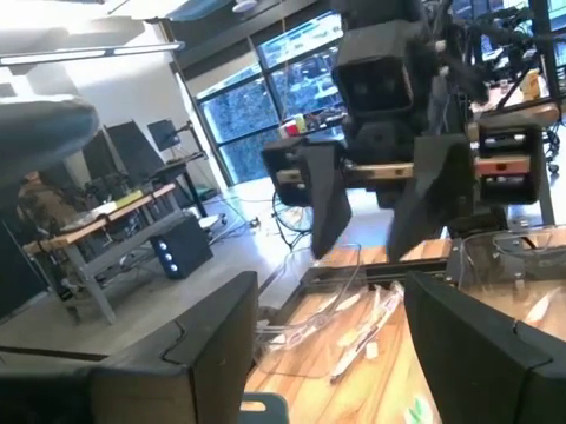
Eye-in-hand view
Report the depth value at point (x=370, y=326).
about 62.1 cm

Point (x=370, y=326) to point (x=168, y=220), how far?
about 367.1 cm

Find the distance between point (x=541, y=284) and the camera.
about 57.7 cm

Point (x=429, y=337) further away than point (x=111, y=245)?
no

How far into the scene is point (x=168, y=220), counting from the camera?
about 404.0 cm

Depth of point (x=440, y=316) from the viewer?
about 8.2 cm

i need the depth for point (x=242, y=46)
about 482.5 cm

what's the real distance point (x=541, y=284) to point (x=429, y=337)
about 62.2 cm

